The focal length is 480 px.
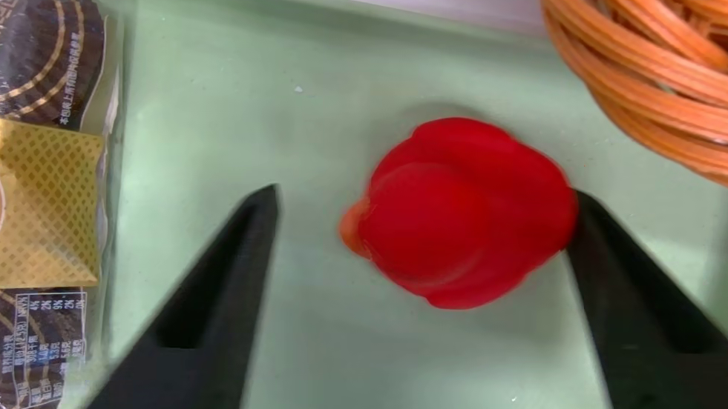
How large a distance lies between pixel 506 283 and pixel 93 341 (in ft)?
0.371

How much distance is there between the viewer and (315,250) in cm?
13.8

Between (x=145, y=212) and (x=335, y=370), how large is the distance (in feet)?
0.240

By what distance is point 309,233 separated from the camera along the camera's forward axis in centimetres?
13.8

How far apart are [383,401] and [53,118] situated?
114 millimetres

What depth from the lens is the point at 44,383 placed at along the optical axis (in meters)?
0.123

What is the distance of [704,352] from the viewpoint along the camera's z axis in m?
0.073

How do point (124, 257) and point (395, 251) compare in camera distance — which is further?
point (124, 257)

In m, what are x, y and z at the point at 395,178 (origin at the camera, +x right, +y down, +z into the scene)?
(0.006, -0.005, 0.096)

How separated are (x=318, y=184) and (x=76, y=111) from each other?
0.064m

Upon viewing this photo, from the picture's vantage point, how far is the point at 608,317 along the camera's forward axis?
9.0 centimetres

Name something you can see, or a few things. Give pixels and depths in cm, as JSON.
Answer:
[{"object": "tray", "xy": [340, 398], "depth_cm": 13.9}]

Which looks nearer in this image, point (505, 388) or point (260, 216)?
point (260, 216)

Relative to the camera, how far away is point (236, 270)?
0.295 feet

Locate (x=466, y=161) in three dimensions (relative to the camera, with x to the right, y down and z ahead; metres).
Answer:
(0.022, -0.009, 0.105)

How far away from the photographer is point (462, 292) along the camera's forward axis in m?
0.106

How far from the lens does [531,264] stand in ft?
0.346

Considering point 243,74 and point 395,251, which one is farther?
point 243,74
